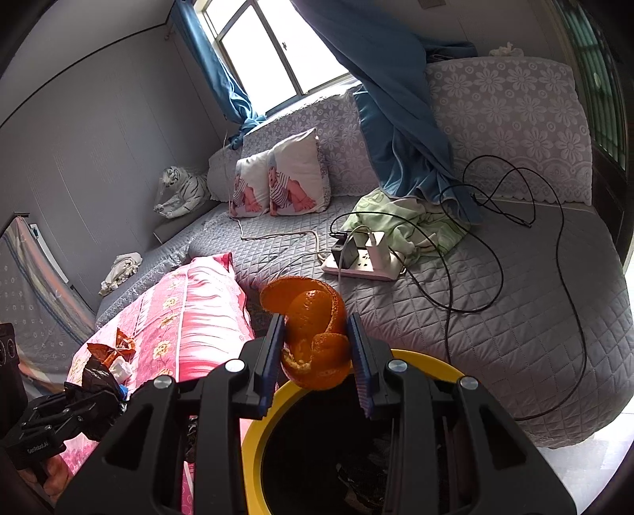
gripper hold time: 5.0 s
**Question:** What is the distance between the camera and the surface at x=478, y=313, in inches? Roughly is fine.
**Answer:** 13 inches

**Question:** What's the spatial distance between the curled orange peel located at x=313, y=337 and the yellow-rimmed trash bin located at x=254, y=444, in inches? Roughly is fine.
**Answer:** 9 inches

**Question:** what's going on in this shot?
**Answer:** A gripper holds an orange peel over a yellow-rimmed bin, in front of a grey quilted sofa with cushions, a power strip and loose black cable on it.

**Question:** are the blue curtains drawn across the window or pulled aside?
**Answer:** pulled aside

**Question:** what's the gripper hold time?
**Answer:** 5.0 s

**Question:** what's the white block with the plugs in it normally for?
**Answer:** powering several devices from one outlet

